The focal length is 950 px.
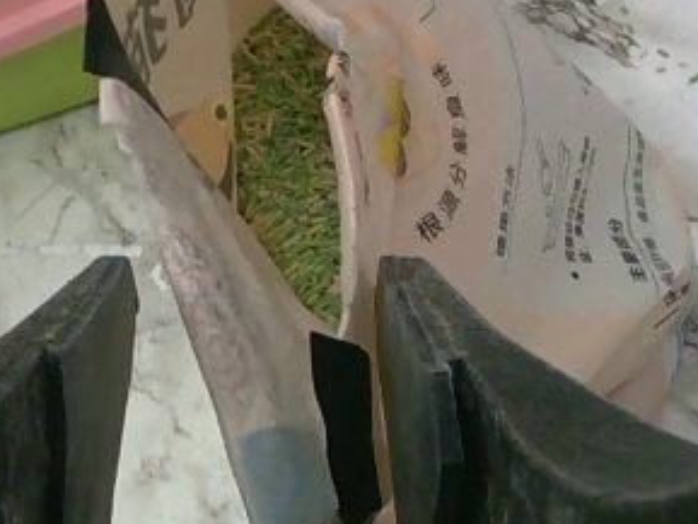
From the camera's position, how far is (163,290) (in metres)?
0.40

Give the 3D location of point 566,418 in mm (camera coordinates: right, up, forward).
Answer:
(19, -13, 86)

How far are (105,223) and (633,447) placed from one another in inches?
15.17

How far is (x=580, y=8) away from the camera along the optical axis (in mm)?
377

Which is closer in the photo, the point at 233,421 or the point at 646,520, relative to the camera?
the point at 646,520

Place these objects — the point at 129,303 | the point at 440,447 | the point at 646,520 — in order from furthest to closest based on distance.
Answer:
the point at 129,303 → the point at 440,447 → the point at 646,520

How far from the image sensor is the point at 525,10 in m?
0.39

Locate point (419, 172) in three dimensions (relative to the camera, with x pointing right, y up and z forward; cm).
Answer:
(1.3, 1.7, 18.0)

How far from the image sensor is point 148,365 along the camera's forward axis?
386mm

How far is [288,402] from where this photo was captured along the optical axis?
14.6 cm

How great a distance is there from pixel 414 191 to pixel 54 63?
0.30m

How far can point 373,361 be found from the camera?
15.2 centimetres

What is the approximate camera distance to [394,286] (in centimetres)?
12.7

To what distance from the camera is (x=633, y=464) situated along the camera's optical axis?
7.2 cm

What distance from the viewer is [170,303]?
1.305 ft

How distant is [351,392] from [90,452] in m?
0.05

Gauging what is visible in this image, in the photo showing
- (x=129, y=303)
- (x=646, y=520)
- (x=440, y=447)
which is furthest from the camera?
(x=129, y=303)

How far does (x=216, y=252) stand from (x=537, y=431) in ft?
0.26

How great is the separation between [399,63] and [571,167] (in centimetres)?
6.0

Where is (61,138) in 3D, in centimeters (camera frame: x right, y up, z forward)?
(-14.8, 6.3, 47.8)

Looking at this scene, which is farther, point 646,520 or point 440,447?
point 440,447

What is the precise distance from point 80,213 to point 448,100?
293mm

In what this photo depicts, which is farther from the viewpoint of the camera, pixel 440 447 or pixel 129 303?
pixel 129 303
